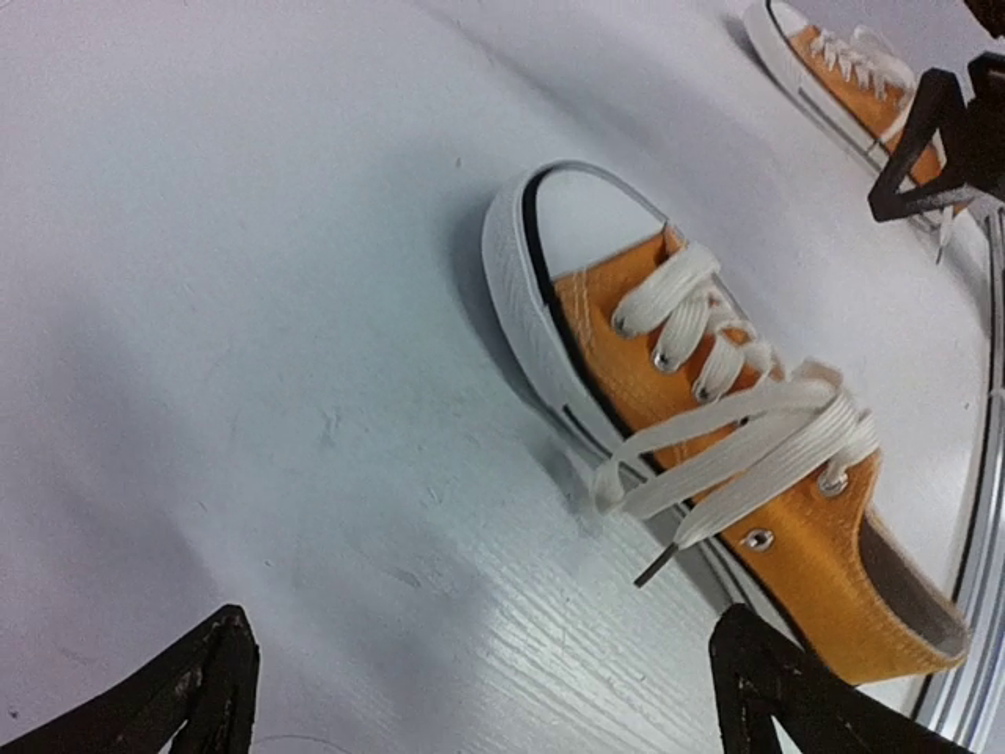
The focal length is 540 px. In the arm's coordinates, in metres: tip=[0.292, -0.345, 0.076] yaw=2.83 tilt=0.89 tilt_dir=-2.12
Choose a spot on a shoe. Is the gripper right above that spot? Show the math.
Shoe: pixel (630, 338)
Going straight down, the gripper lands at: (428, 618)
Error right in the image ~ 0.050 m
Error up in the image ~ 0.081 m
Image right, in the arm's axes = (cos(yaw), sin(yaw)) = (cos(2.83), sin(2.83)) = (-0.952, 0.307)
Image up, in the arm's axes = (-sin(yaw), cos(yaw)) = (-0.307, -0.952)
Move = error right * image right + error up * image up = 0.050 * (-0.952, 0.307) + 0.081 * (-0.307, -0.952) = (-0.072, -0.062) m
New position = tip + move = (0.292, -0.345) + (-0.072, -0.062) = (0.220, -0.407) m
Distance to move = sqrt((-0.072)**2 + (-0.062)**2) = 0.095 m
Lined up (within 0.02 m)? 0.095 >= 0.02, so no
